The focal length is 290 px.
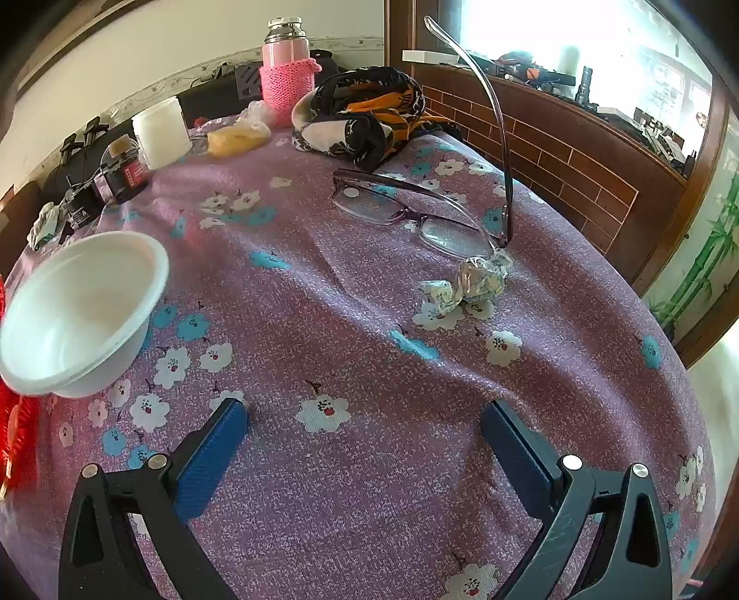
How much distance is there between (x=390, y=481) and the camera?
0.315 feet

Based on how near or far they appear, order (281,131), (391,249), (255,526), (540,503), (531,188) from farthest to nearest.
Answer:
(531,188)
(281,131)
(391,249)
(255,526)
(540,503)

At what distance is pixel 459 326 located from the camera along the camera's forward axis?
13.6 centimetres

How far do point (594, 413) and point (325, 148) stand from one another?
0.301 metres

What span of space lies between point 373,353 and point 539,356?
3.29 inches

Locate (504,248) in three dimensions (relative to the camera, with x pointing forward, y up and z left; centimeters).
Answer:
(16.6, 4.6, -9.1)

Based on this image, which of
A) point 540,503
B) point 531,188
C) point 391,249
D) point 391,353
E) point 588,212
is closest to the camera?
point 540,503

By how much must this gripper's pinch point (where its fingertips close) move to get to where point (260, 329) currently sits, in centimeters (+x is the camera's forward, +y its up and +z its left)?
(0.7, 3.1, 5.4)

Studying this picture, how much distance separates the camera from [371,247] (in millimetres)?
171

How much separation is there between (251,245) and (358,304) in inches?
3.44

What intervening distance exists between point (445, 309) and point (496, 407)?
58 mm

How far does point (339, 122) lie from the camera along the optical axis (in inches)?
8.83

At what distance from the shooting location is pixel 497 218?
18.4cm

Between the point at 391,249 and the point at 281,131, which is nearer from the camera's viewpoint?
the point at 391,249

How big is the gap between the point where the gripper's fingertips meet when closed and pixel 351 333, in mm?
31

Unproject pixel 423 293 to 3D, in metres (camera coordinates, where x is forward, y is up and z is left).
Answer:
(0.149, 0.013, -0.031)

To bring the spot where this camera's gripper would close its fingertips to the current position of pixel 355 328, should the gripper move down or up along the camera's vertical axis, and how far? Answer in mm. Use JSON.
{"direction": "up", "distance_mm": 32}

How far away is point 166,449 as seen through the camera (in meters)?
0.099

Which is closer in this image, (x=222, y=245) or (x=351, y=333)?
(x=351, y=333)

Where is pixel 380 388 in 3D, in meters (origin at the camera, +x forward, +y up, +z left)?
(0.118, -0.030, -0.007)

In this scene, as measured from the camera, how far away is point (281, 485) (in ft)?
0.309

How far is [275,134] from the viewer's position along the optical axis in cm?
31.3

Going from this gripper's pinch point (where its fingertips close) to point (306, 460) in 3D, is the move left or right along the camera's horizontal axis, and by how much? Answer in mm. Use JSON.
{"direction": "left", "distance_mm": 24}

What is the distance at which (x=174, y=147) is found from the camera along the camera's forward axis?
30.7cm

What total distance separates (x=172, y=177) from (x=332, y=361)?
33.8cm

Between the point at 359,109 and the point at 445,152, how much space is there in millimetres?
103

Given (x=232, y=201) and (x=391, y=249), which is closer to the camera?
(x=391, y=249)
